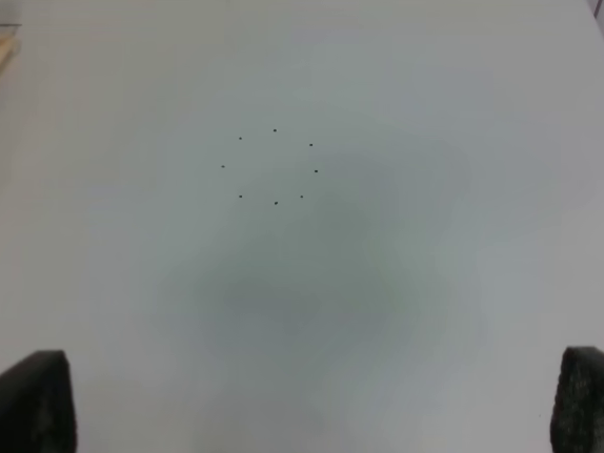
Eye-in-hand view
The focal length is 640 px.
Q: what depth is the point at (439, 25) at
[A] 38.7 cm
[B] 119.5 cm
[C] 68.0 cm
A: [C]
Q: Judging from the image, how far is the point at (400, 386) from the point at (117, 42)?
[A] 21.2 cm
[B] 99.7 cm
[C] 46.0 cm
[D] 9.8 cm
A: [C]
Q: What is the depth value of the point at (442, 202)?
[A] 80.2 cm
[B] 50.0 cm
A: [B]
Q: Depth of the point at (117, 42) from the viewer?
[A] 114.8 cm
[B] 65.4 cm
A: [B]
